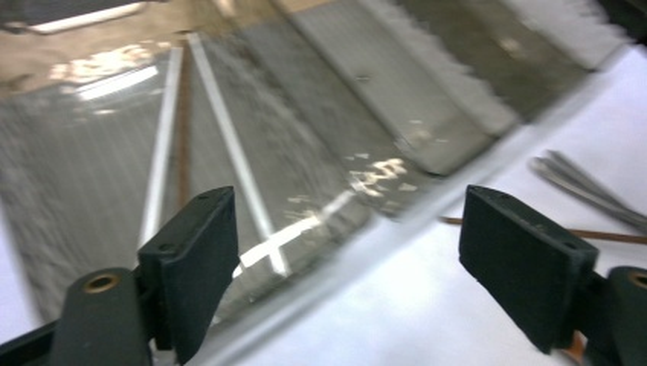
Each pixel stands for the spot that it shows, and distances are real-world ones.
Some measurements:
Compute the norm of the vector from pixel (600, 270) to pixel (498, 156).

0.126 m

Estimate how far from the lens pixel (185, 105) is.

0.276 m

I want the one farther from the camera, pixel (386, 34) or pixel (403, 200).

Pixel (386, 34)

For this image, is pixel (90, 260) less than 0.1 m away from the camera?

No

I need the actual distance from pixel (321, 173) to pixel (386, 34), not the on-screen one.

0.194 m

i need the depth for pixel (321, 173)

0.270 m

Pixel (498, 156) — depth?

0.315 m

Work out how far pixel (185, 105) is from pixel (403, 200).

0.198 m

